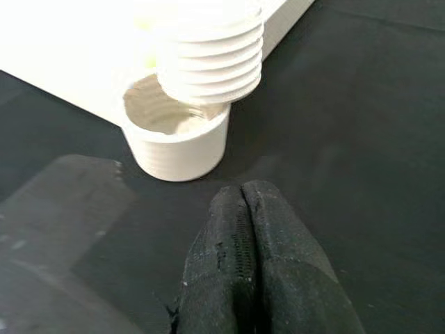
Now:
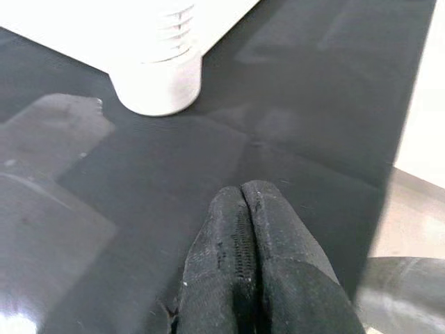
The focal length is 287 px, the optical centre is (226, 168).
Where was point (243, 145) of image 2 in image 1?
hidden
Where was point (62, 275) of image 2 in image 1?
out of view
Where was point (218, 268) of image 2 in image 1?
on the gripper
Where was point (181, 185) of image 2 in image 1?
hidden
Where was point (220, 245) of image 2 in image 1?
on the gripper
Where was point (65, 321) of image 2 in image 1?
out of view
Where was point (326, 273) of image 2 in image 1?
on the gripper
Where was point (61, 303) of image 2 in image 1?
out of view
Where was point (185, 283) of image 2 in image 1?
on the gripper
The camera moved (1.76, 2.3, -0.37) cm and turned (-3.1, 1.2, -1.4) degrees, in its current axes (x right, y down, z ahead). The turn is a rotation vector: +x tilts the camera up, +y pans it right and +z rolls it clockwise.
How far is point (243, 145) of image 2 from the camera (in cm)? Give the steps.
In image 1: hidden, so can't triangulate
Depth by eye ~ 20.7 cm
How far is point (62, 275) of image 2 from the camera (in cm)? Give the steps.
In image 1: out of view, so can't triangulate
Depth by eye ~ 15.0 cm
